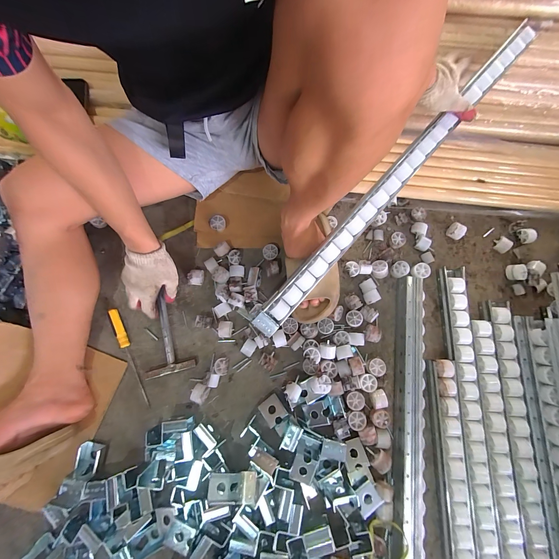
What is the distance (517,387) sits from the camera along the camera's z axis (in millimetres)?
505

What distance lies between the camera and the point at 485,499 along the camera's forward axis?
1.530 feet

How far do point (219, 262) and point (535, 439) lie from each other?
72.4 cm

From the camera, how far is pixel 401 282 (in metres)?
0.582

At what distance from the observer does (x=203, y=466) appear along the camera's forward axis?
1.582 feet

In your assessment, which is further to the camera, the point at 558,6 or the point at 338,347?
the point at 558,6

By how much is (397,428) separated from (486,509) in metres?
0.188

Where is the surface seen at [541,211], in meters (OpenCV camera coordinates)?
(0.639, -0.166, 0.620)

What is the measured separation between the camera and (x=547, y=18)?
23.61 inches

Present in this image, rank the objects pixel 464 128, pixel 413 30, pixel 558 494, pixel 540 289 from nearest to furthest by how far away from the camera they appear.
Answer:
pixel 413 30, pixel 558 494, pixel 540 289, pixel 464 128

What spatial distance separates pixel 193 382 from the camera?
544 millimetres

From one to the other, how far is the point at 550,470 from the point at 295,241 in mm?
633

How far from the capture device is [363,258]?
0.607 metres

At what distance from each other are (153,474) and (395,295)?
2.004ft

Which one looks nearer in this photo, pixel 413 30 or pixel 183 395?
pixel 413 30

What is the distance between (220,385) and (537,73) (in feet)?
3.353

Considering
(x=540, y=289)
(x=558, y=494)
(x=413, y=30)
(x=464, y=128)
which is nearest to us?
(x=413, y=30)

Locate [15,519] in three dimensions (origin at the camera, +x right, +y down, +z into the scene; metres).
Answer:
(-0.520, 0.473, 0.502)

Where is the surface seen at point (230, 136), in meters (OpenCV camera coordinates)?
(-0.087, -0.254, 0.452)

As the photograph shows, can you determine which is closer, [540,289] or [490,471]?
[490,471]

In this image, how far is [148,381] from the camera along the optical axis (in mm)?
544

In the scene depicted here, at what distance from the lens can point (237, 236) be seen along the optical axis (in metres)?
0.610

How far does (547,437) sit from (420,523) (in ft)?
0.948
